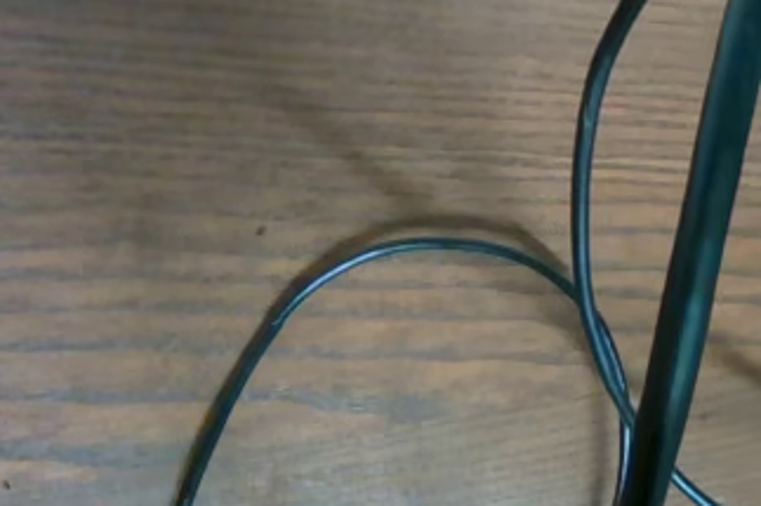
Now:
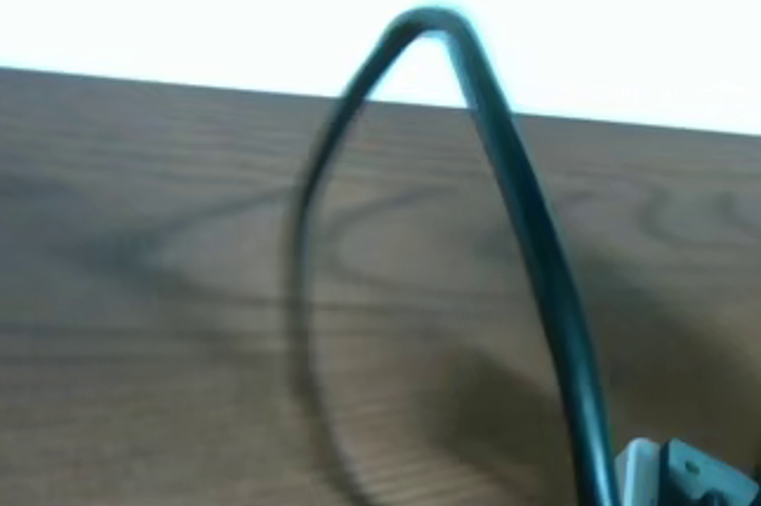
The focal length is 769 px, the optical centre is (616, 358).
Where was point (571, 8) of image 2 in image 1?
out of view
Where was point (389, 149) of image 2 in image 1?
out of view
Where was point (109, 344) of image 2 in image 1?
out of view
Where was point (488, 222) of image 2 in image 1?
out of view
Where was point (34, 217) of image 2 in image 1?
out of view
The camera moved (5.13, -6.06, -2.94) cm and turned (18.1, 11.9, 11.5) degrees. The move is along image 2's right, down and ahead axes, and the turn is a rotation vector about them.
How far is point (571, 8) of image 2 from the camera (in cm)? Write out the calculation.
In image 1: out of view, so can't triangulate
Depth ≈ 46.9 cm
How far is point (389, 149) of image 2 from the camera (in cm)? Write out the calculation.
In image 1: out of view, so can't triangulate
Depth ≈ 45.8 cm
